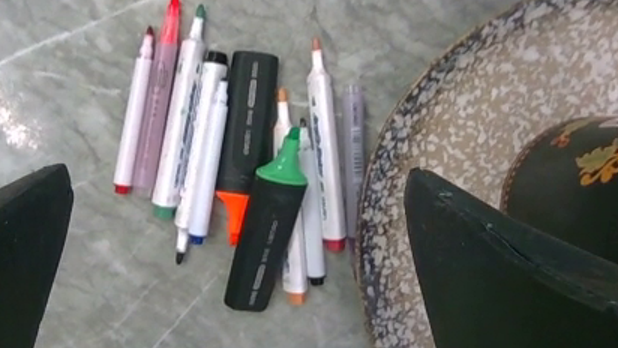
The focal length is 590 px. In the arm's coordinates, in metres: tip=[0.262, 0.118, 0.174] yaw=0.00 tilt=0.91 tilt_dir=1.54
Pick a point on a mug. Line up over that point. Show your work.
Mug: pixel (597, 173)
Where the gripper would land: (233, 154)
Error right in the picture ≈ 0.150 m
Error up in the picture ≈ -0.004 m
Picture right, in the arm's axes = (cos(yaw), sin(yaw)) = (cos(0.00), sin(0.00)) = (1.000, 0.000)
Picture up, in the arm's axes = (-sin(yaw), cos(yaw)) = (0.000, 1.000)
Move = error right * picture right + error up * picture up = 0.150 * (1.000, 0.000) + (-0.004) * (0.000, 1.000) = (0.150, -0.004) m
Goal = tip + move = (0.262, 0.118) + (0.150, -0.004) = (0.412, 0.114) m
Distance to move = sqrt(0.150^2 + (-0.004)^2) = 0.150 m
Lined up before moving (within 0.02 m)? 0.150 >= 0.02, so no
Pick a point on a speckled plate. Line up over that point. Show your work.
Speckled plate: pixel (485, 83)
Where the gripper would land: (233, 154)
Error right in the picture ≈ 0.133 m
Error up in the picture ≈ 0.038 m
Picture right, in the arm's axes = (cos(yaw), sin(yaw)) = (cos(0.00), sin(0.00)) = (1.000, 0.000)
Picture up, in the arm's axes = (-sin(yaw), cos(yaw)) = (0.000, 1.000)
Move = error right * picture right + error up * picture up = 0.133 * (1.000, 0.000) + 0.038 * (0.000, 1.000) = (0.133, 0.038) m
Goal = tip + move = (0.262, 0.118) + (0.133, 0.038) = (0.395, 0.156) m
Distance to move = sqrt(0.133^2 + 0.038^2) = 0.138 m
Lined up before moving (within 0.02 m)? 0.138 >= 0.02, so no
